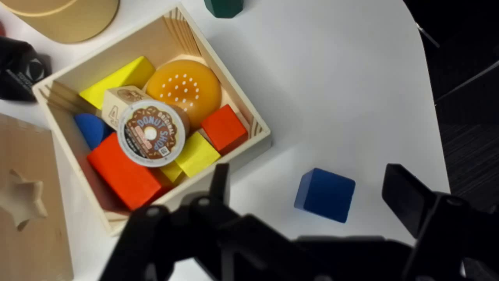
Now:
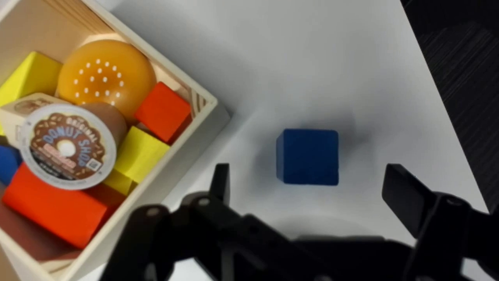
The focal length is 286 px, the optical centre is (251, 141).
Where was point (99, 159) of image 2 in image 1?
[169, 148]
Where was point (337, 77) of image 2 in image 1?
[365, 139]
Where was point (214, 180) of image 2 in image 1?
on the gripper
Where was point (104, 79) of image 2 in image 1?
[185, 89]
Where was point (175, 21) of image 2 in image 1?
[249, 61]
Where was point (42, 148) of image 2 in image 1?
[133, 128]
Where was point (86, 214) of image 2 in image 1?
[145, 186]
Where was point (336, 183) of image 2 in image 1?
[344, 221]
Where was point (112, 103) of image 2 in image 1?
[185, 109]
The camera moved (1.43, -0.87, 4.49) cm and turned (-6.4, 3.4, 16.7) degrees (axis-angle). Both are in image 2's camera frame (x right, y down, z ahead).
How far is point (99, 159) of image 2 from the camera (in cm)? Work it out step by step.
In image 1: (169, 148)
Lens distortion: small
Corrected for the turn = (169, 148) rotated by (6.4, -3.4, -16.7) degrees = (152, 142)
Parallax in x = 152 - 99 = 53 px
Pixels from centre = 152 - 251 = -99 px
Depth = (focal length × move right - pixels from centre × move ahead) / parallax = (286 × 1.43 - (-99) × 4.49) / 53 = (408.98 - (-444.51)) / 53 = 853.49 / 53 = 16.1 cm
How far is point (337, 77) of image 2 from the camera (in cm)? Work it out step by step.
In image 1: (365, 139)
Lens distortion: small
Corrected for the turn = (365, 139) rotated by (6.4, -3.4, -16.7) degrees = (337, 78)
Parallax in y = 78 - 77 = 1 px, too small to triangulate
Depth by eye ≈ 21.6 cm
